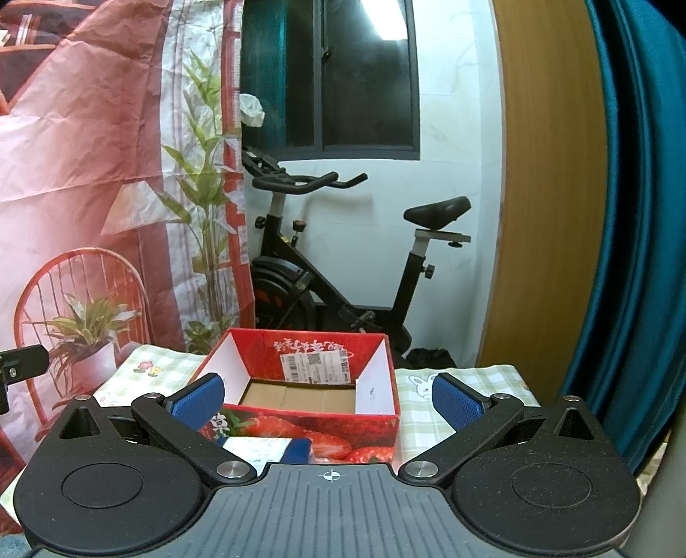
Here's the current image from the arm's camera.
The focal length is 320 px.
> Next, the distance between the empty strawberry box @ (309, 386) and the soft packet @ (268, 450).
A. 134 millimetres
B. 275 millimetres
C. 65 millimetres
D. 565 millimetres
B. 275 millimetres
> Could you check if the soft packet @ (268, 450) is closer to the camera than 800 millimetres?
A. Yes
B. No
A. Yes
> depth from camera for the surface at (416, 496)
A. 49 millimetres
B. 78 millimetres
A. 49 millimetres
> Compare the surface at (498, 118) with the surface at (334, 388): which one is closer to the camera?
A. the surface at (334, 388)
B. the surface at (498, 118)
A. the surface at (334, 388)
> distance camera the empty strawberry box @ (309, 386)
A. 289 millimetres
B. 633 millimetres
B. 633 millimetres
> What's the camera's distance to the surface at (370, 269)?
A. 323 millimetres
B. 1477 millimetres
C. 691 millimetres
B. 1477 millimetres
